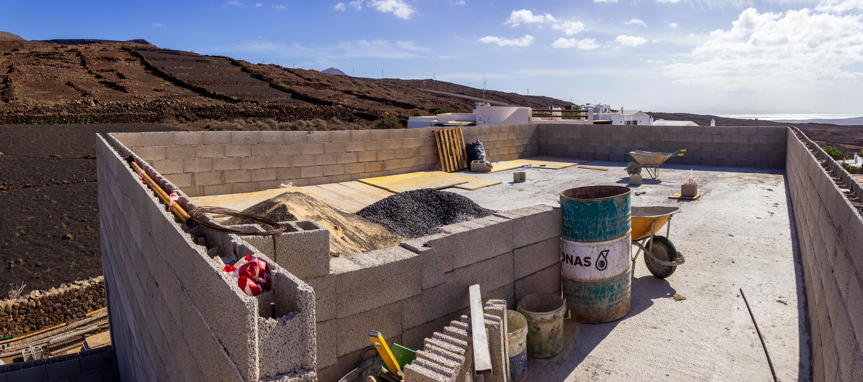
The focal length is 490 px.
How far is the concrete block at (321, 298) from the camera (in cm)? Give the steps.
Endpoints: (318, 276), (327, 320)
Real size ~ 28.7 cm
Size in the image = sqrt((327 - 318)**2 + (320 - 276)**2) = 45 px
Depth = focal length * real size / size in the image = 490 * 28.7 / 45 = 312.5 cm
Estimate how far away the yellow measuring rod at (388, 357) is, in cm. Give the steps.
Endpoints: (372, 330), (401, 378)
Real size ~ 36.6 cm
Size in the image = sqrt((401 - 372)**2 + (378 - 330)**2) = 56 px
Depth = focal length * real size / size in the image = 490 * 36.6 / 56 = 320.2 cm
